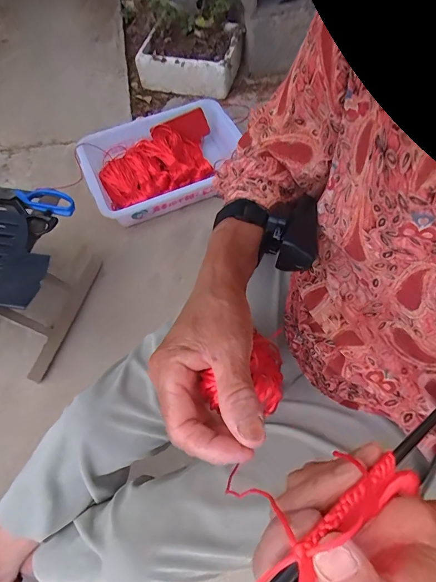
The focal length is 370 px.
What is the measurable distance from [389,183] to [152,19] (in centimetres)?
127.8

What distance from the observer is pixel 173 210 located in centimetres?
100.4

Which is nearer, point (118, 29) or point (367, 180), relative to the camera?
point (367, 180)

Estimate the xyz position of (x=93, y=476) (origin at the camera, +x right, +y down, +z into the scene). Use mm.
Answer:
(-145, 215, 433)

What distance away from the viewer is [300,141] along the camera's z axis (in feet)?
1.127

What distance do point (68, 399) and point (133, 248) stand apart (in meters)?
0.403

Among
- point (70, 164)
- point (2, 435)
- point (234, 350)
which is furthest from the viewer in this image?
point (70, 164)

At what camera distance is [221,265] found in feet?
0.915

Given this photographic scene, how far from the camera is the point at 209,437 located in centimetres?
22.1

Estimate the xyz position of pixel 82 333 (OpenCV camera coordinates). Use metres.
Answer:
(-0.311, 0.096, 0.855)

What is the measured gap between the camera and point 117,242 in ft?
3.291

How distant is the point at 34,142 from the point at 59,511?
109.7 centimetres

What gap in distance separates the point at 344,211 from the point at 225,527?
301 millimetres

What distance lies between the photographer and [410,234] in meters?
0.249

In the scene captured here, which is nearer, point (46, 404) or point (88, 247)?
point (46, 404)

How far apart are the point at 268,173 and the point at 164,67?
1011 mm

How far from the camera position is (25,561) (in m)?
0.520

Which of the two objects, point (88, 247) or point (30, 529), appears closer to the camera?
point (30, 529)

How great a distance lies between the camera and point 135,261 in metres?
0.956

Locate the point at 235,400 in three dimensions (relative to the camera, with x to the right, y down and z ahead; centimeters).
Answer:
(1.0, 6.4, 22.0)

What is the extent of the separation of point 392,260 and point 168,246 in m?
0.744

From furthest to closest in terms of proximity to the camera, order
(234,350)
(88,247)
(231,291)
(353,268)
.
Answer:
(88,247) → (353,268) → (231,291) → (234,350)

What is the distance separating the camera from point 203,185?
0.966m
